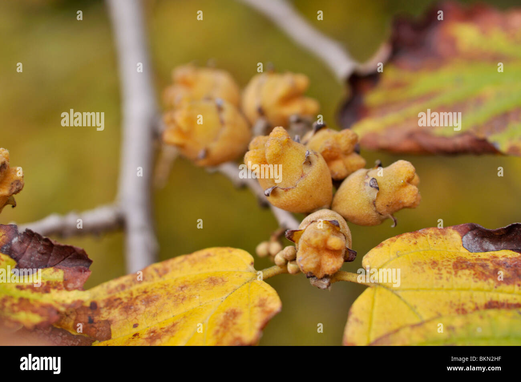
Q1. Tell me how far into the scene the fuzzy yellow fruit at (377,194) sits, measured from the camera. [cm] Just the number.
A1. 9.6

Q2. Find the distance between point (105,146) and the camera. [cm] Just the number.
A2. 18.1

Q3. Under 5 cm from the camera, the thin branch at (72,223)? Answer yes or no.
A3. no

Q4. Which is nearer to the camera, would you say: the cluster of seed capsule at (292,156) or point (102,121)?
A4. cluster of seed capsule at (292,156)

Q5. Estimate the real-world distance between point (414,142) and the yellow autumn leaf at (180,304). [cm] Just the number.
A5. 5.5

